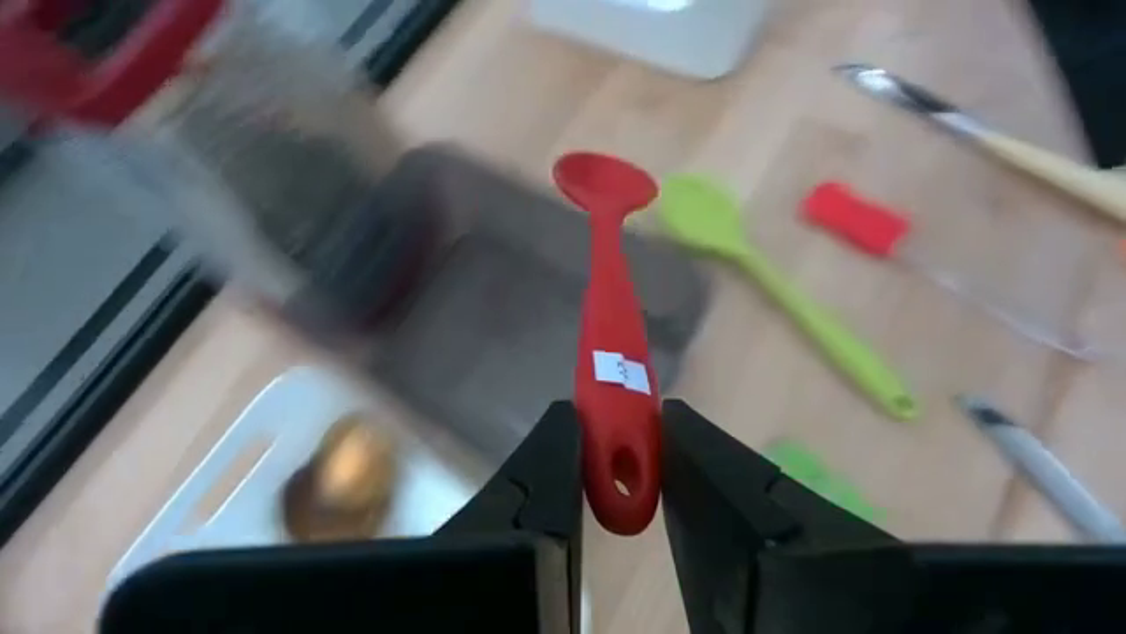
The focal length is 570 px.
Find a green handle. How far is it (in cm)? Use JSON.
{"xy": [862, 367], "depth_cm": 31.0}
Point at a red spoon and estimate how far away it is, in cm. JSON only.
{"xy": [627, 490], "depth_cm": 9.5}
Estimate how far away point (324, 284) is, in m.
0.32
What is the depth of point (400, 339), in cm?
36.7
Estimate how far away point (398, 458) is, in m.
0.34
